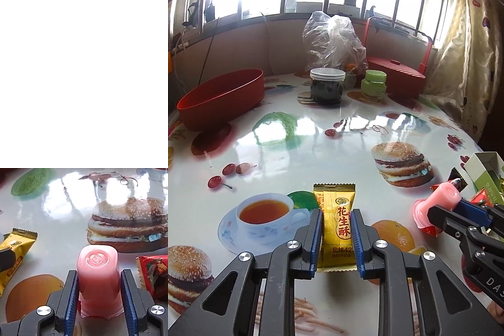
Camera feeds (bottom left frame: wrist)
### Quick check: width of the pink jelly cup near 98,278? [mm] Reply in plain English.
The span of the pink jelly cup near 98,278 from edge to edge is 25 mm.

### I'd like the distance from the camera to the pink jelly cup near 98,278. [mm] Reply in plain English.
The pink jelly cup near 98,278 sits 102 mm from the camera.

